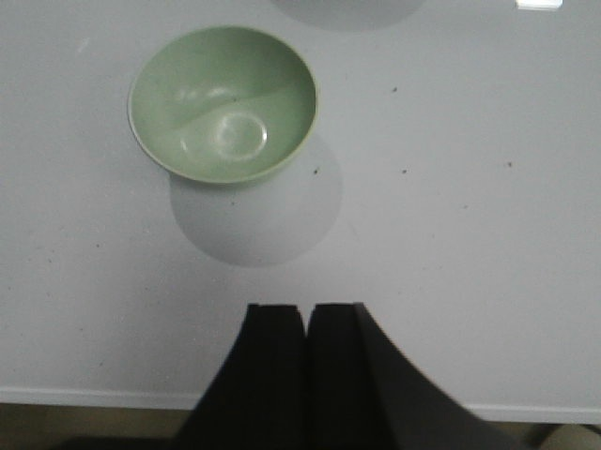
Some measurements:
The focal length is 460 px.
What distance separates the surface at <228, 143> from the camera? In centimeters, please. 38.5 centimeters or so.
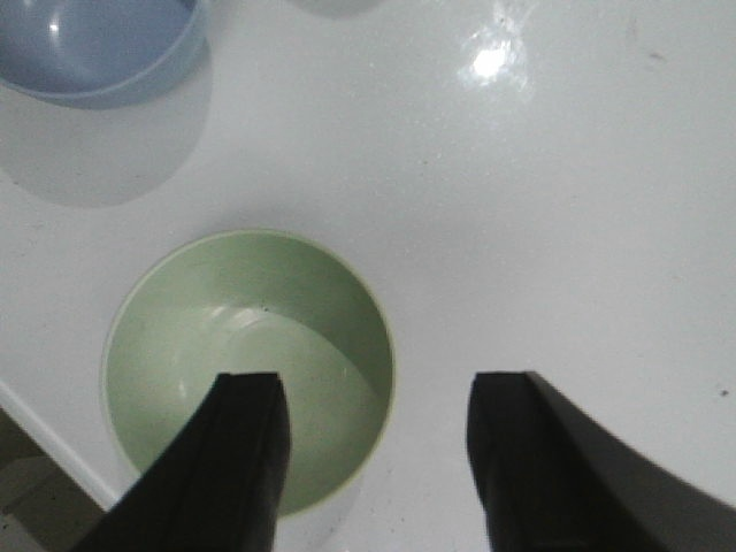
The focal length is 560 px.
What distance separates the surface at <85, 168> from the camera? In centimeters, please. 32.7 centimeters or so.
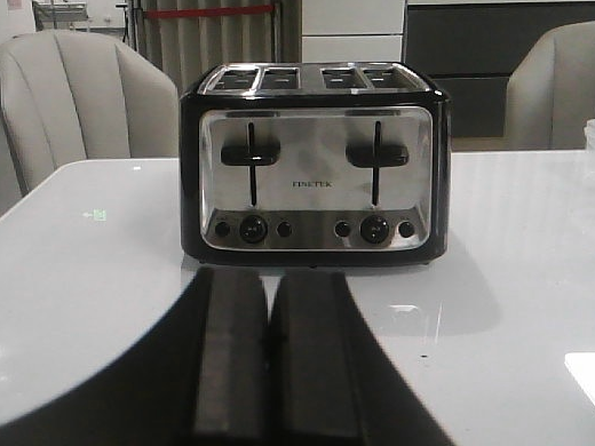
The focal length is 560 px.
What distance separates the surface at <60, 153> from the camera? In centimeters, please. 142.9 centimeters or so.
